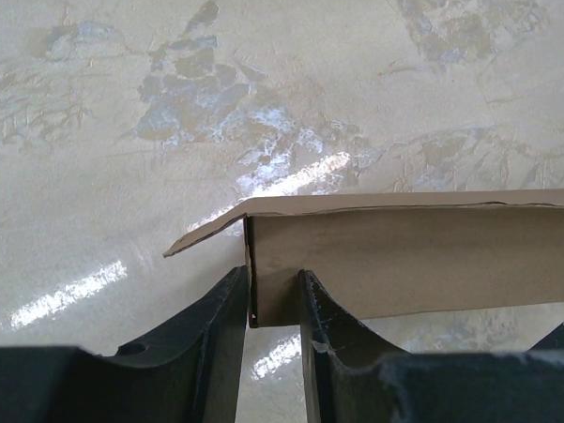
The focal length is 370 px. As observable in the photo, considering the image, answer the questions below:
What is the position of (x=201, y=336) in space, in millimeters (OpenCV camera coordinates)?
(-18, 28, 81)

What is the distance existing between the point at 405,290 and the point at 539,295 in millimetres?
75

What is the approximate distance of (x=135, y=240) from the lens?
230 mm

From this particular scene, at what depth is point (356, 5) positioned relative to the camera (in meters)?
0.29

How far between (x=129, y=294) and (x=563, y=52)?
40.7cm

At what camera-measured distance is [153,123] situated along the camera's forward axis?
245mm

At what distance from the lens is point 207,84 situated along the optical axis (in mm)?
257

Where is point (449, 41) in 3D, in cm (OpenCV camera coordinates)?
(14.0, -14.1, 30.0)

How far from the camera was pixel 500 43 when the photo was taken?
309 millimetres

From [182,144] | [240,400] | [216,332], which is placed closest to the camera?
[216,332]

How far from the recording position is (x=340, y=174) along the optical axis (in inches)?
10.29

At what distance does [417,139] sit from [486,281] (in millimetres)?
144

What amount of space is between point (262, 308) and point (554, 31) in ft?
1.21

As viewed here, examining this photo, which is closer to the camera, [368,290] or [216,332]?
[216,332]

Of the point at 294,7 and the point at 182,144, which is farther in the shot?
the point at 294,7

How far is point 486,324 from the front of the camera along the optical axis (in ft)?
0.85

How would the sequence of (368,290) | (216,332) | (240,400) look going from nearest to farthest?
(216,332) < (368,290) < (240,400)

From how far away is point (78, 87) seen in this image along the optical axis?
0.792 ft

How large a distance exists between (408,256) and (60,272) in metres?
0.20

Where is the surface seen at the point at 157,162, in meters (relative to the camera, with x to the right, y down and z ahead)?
(-0.081, -0.032, 0.241)

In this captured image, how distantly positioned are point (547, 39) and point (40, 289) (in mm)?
440

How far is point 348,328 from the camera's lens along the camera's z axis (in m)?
0.09

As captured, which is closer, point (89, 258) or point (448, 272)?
point (448, 272)
